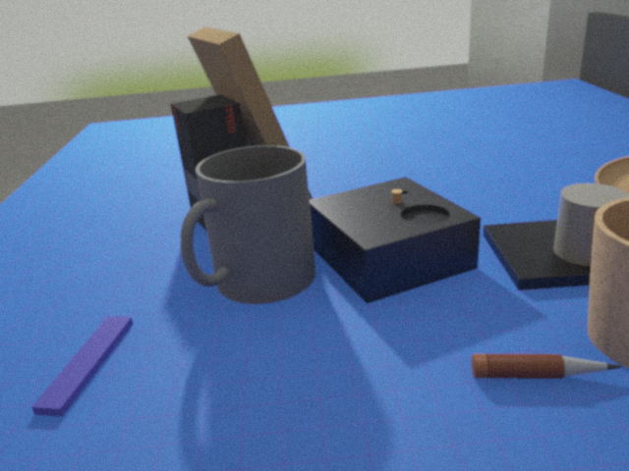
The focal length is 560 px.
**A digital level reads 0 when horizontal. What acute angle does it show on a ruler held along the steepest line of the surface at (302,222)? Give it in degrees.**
90

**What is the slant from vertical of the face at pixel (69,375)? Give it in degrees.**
90

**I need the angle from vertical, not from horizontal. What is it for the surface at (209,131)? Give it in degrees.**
0

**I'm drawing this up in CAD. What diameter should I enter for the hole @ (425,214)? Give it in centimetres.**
4

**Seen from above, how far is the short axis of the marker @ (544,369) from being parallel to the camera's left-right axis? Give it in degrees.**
82

